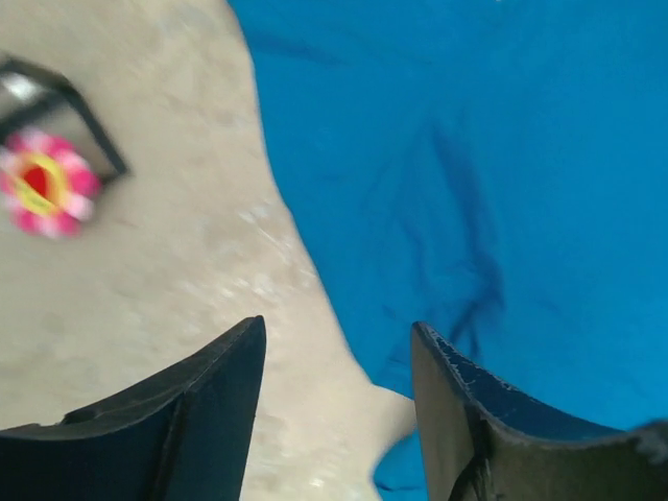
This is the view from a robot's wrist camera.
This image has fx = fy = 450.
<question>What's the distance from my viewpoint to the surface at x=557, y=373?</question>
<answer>around 0.332 meters</answer>
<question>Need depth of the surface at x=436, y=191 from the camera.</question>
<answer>around 0.330 meters</answer>
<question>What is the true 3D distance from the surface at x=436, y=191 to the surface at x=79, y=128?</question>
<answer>around 0.258 meters</answer>
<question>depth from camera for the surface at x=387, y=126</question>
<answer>around 0.329 meters</answer>
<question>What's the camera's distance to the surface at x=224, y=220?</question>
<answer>around 0.332 meters</answer>
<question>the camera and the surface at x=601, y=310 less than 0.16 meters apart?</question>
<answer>no</answer>
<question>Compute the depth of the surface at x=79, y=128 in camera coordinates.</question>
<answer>around 0.326 meters</answer>
